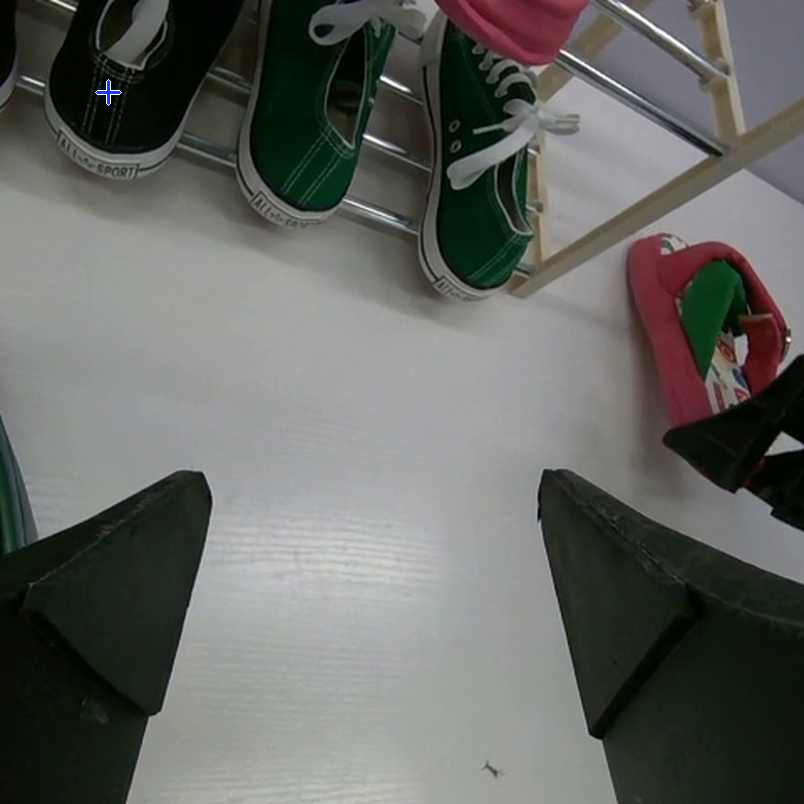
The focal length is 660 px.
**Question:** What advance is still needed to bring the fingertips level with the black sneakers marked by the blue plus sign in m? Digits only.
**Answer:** 0.211

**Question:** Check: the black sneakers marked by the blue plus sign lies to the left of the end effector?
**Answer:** yep

